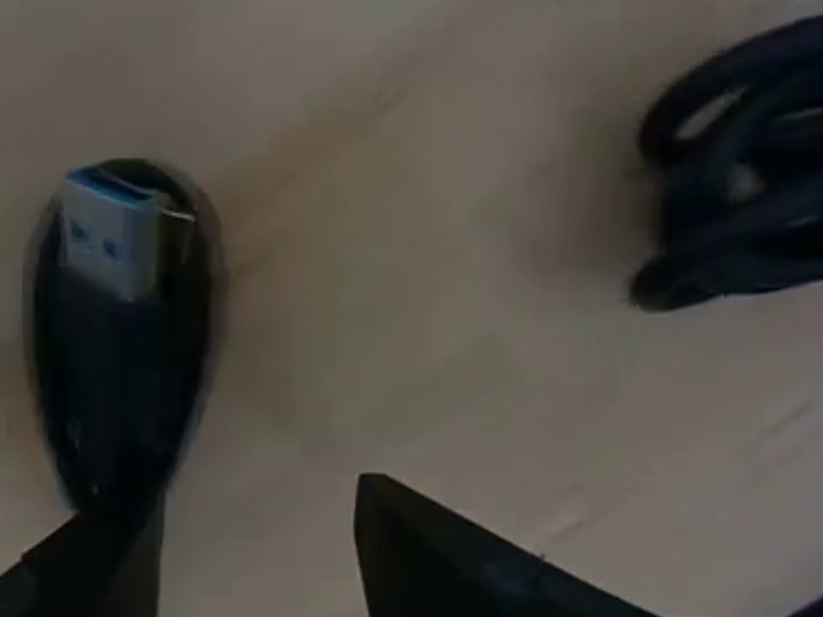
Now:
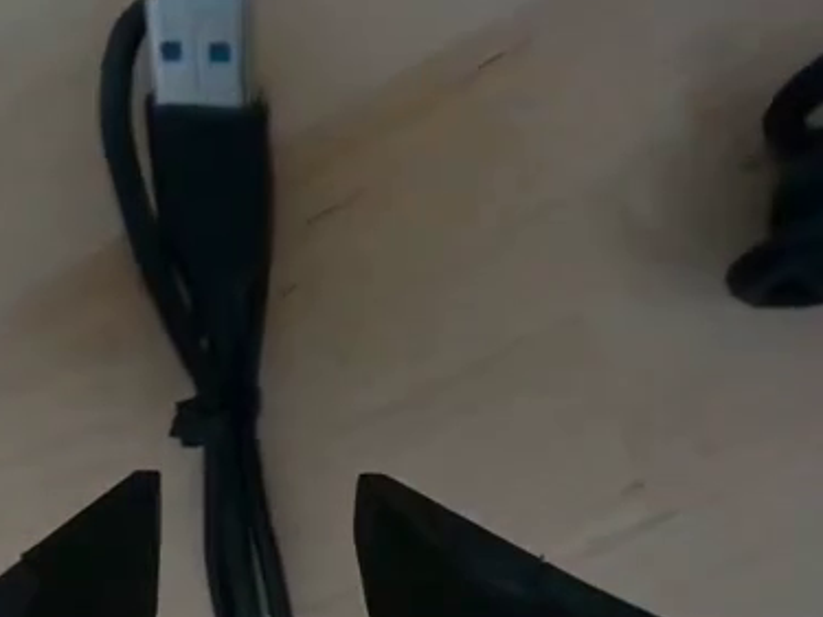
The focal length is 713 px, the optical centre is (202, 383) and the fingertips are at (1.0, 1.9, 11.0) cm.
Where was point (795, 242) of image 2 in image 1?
[688, 253]
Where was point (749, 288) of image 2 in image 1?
[653, 298]
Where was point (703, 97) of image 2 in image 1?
[577, 115]
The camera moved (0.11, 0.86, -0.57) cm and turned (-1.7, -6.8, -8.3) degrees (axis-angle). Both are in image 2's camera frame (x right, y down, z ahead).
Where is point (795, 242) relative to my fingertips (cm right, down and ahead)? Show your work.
Same point in image 1: (688, 253)
Lens distortion: small
Without the rotation = (688, 253) rotated by (1.7, 6.8, 8.3) degrees = (844, 303)
Parallax in y = 303 - 242 = 61 px
Pixels from centre = 303 - 383 = -80 px
Depth = (focal length * move down - pixels from centre * move ahead) / parallax = (713 * 0.86 - (-80) * (-0.57)) / 61 = (613.18 - 45.6) / 61 = 567.58 / 61 = 9.3 cm
Right of the camera ~ 7.9 cm
Down from the camera ~ -1.9 cm
Offset = (right, down, depth) - fingertips = (7.9, -1.9, 9.3) - (1.0, 1.9, 11.0) = (6.9, -3.8, -1.7) cm
Between the fingers? no
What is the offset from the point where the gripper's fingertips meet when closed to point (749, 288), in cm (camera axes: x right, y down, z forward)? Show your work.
Same point in image 1: (653, 298)
Lens distortion: small
Without the rotation = (653, 298) rotated by (1.7, 6.8, 8.3) degrees = (793, 347)
Parallax in y = 347 - 288 = 59 px
Pixels from centre = 347 - 383 = -36 px
Depth = (focal length * move down - pixels from centre * move ahead) / parallax = (713 * 0.86 - (-36) * (-0.57)) / 59 = (613.18 - 20.52) / 59 = 592.66 / 59 = 10.0 cm
Right of the camera = (x - centre x) * depth / focal length = (749 - 202) * 10.0 / 713 = 7.7 cm
Down from the camera = (y - centre y) * depth / focal length = (288 - 383) * 10.0 / 713 = -1.3 cm
Offset = (right, down, depth) - fingertips = (7.7, -1.3, 10.0) - (1.0, 1.9, 11.0) = (6.7, -3.2, -1.0) cm
Between the fingers? no
